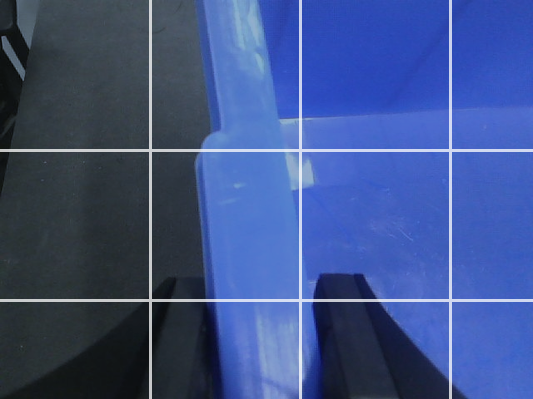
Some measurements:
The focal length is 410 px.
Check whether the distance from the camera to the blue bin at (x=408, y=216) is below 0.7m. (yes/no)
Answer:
Yes.
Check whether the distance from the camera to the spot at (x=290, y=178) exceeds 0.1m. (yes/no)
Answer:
Yes.
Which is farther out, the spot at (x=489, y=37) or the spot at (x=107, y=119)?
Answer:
spot at (x=107, y=119)
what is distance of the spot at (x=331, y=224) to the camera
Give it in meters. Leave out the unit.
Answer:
0.290
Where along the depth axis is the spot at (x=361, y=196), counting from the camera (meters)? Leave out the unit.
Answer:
0.300
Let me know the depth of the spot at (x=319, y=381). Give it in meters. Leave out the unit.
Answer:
0.082
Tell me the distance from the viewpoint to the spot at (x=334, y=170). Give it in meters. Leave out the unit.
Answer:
0.306
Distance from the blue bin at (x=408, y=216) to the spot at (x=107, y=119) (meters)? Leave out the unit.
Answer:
0.449
